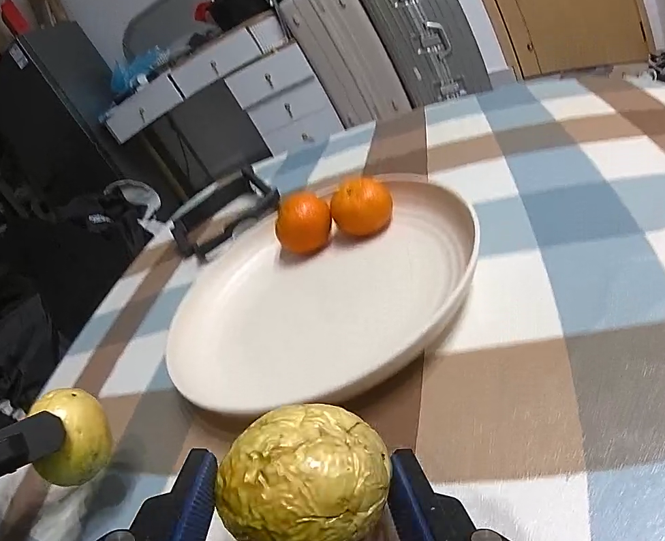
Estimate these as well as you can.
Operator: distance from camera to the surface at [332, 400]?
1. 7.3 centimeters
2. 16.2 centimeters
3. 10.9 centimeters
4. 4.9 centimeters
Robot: 2. 16.2 centimeters
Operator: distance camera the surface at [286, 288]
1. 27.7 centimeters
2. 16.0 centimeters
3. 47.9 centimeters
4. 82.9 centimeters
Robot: 1. 27.7 centimeters
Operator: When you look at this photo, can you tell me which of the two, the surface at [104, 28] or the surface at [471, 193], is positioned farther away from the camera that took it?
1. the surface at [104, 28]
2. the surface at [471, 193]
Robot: 1. the surface at [104, 28]
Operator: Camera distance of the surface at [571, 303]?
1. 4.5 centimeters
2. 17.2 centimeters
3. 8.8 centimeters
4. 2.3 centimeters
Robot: 2. 17.2 centimeters
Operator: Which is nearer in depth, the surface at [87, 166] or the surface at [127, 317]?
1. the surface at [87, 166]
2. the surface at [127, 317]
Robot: 2. the surface at [127, 317]
